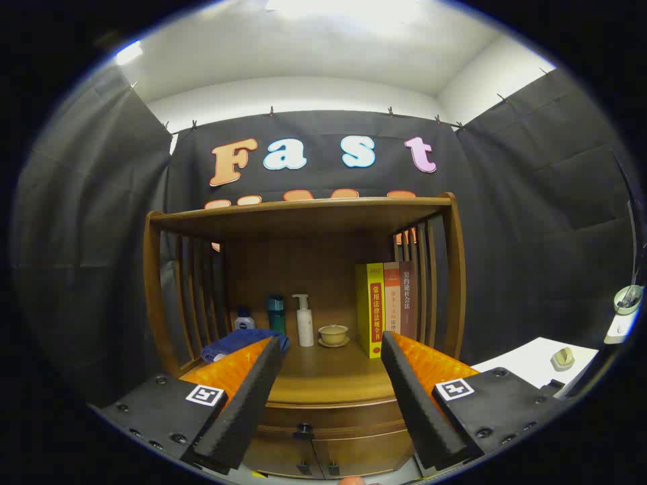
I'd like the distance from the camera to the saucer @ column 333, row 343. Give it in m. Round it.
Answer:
0.57 m
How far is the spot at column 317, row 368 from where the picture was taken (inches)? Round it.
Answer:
18 in
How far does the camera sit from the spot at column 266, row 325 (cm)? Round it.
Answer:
65 cm
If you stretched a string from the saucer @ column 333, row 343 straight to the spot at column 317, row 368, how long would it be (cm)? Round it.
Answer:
13 cm
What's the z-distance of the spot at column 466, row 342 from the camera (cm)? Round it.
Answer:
95 cm
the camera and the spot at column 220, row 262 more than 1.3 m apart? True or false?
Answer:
False
